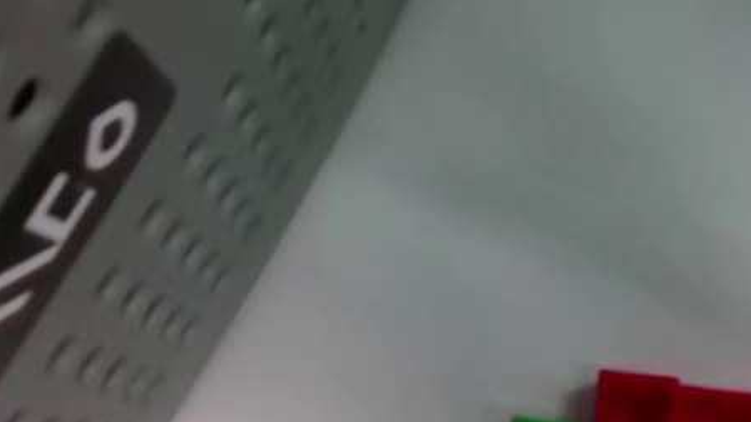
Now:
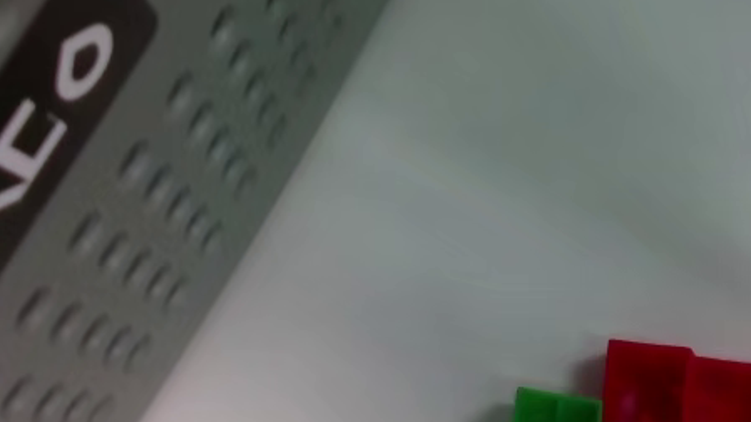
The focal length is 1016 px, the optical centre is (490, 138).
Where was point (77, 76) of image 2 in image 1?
[104, 147]
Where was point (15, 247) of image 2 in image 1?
[47, 301]
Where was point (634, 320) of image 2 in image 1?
[624, 350]
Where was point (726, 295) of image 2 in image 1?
[711, 325]
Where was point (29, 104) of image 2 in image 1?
[62, 176]
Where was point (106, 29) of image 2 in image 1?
[130, 104]
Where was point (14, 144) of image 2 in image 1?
[48, 212]
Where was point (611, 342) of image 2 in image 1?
[601, 372]
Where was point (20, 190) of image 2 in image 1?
[53, 251]
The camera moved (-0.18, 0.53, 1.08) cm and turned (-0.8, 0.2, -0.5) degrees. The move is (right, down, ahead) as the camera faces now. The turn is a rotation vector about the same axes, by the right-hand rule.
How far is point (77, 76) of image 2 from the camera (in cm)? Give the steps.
In image 1: (104, 147)
Lens distortion: small
Without the rotation = (104, 147) rotated by (0.8, -0.2, 0.5) degrees = (100, 129)
Disparity in y = 129 - 76 = 53 px
Pixels from centre = 129 - 138 = -9 px
Depth = (focal length × move down - pixels from centre × move ahead) / disparity = (1016 × 0.53 - (-9) × 1.08) / 53 = (538.48 - (-9.72)) / 53 = 548.2 / 53 = 10.3 cm
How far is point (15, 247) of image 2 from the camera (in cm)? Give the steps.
In image 1: (47, 301)
Lens distortion: small
Without the rotation = (47, 301) rotated by (0.8, -0.2, 0.5) degrees = (42, 283)
Disparity in y = 283 - 247 = 36 px
Pixels from centre = 283 - 138 = 145 px
Depth = (focal length × move down - pixels from centre × move ahead) / disparity = (1016 × 0.53 - 145 × 1.08) / 36 = (538.48 - 156.6) / 36 = 381.88 / 36 = 10.6 cm
